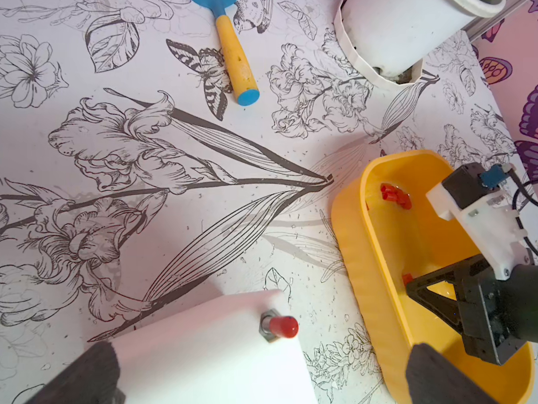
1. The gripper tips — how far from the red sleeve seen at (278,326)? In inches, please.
1.9in
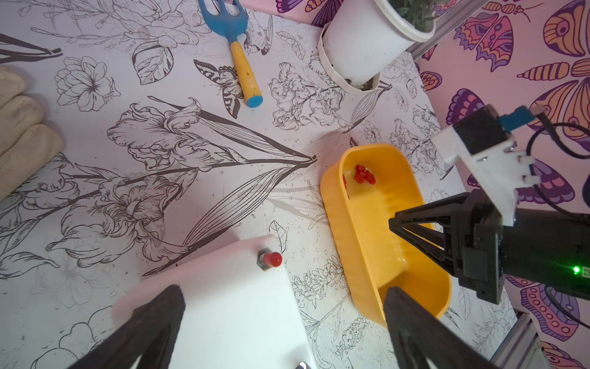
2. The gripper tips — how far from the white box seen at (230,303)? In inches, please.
2.5in
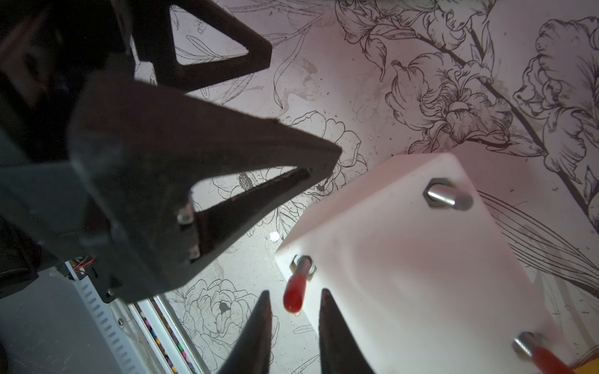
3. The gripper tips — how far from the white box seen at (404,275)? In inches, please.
2.3in
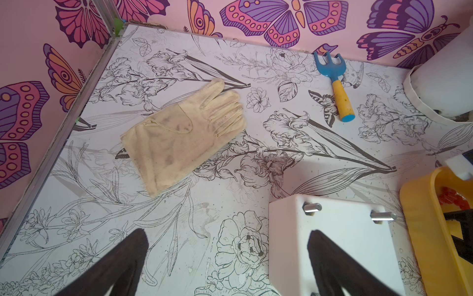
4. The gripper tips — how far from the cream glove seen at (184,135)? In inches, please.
10.0in
